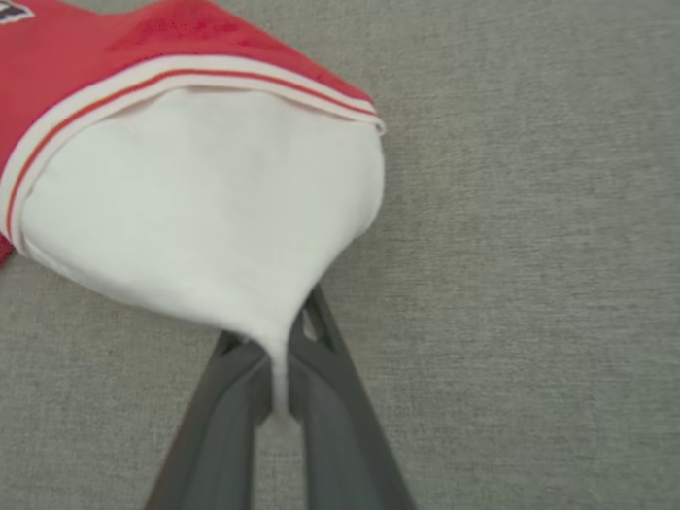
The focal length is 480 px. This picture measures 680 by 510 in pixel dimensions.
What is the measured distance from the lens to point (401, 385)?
0.16 meters

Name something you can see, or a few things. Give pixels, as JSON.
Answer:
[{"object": "white cloth", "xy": [202, 203]}]

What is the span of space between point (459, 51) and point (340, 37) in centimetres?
5.2

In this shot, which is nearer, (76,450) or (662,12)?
(76,450)

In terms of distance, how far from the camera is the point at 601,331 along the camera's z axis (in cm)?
16.3

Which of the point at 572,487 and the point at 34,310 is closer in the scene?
the point at 572,487

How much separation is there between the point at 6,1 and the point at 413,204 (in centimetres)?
18.8

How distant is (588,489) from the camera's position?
15.0cm

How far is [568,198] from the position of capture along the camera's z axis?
0.587 feet

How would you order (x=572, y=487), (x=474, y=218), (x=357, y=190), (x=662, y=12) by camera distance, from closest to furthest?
(x=357, y=190) < (x=572, y=487) < (x=474, y=218) < (x=662, y=12)

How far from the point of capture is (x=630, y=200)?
0.580 feet

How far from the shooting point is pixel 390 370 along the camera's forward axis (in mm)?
164

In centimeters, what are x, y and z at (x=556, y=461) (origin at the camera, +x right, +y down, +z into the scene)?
(6.2, 6.1, 15.3)

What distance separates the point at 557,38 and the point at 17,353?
253 mm

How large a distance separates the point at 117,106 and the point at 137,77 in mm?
10

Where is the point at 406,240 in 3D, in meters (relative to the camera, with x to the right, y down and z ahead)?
(0.023, -0.005, 0.178)

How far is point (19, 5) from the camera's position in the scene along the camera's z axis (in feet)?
0.58

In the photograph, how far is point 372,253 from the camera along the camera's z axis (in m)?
0.18
